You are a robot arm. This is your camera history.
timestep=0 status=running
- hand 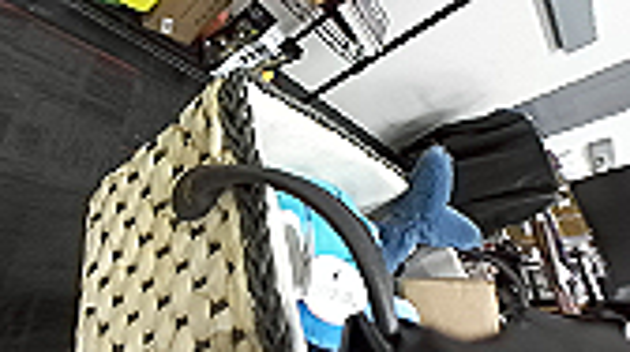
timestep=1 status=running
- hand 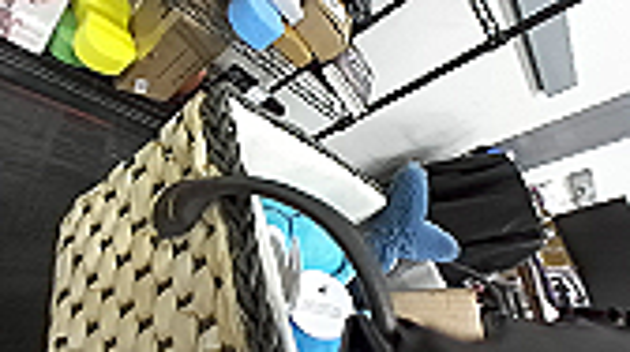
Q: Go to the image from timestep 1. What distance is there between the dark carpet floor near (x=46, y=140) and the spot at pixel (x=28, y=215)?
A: about 0.22 m
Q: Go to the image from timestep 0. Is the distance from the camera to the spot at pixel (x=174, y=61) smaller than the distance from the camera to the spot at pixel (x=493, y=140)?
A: yes
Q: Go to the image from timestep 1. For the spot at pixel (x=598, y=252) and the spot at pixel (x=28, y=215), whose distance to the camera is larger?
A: the spot at pixel (x=598, y=252)
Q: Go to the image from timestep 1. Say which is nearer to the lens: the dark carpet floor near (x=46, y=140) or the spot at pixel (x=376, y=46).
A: the dark carpet floor near (x=46, y=140)
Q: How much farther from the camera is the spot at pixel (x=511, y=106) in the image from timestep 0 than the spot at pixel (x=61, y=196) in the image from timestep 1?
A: 1.02 m
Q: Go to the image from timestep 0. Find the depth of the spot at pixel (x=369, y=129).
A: about 2.10 m
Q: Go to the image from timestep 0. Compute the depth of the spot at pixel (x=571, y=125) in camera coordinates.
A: about 2.11 m
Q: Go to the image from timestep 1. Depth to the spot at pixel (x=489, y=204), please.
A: about 1.50 m
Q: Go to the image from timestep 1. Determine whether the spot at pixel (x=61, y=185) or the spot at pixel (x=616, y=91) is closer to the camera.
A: the spot at pixel (x=61, y=185)
